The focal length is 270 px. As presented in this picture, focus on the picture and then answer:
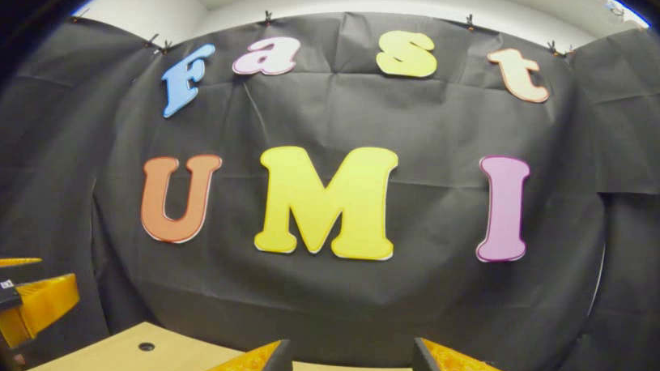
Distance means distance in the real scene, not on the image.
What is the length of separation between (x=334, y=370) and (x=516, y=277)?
578 mm

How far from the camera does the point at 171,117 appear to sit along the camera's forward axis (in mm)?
766

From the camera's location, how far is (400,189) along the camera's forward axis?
0.622 meters

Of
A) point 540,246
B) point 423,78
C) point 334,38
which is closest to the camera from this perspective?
point 540,246

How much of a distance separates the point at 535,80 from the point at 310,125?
845 mm

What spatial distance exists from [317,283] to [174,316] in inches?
19.50

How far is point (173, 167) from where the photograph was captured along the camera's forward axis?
28.00 inches

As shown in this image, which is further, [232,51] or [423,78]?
[232,51]

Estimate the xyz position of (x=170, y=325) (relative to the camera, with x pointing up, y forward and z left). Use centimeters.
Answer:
(-47.0, 59.8, 53.6)

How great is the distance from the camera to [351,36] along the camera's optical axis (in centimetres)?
78.5

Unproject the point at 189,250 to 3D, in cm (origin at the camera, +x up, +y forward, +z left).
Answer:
(-19.0, 63.8, 40.8)

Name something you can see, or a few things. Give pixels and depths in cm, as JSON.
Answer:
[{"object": "booth wall", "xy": [350, 296], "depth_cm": 56.9}]

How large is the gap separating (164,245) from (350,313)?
58.7cm

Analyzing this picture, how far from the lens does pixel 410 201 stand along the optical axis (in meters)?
0.611

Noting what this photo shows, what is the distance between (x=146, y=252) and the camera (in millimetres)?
647

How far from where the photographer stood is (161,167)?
0.717 meters

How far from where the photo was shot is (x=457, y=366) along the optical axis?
0.258 feet

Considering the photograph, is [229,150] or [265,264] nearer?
[265,264]
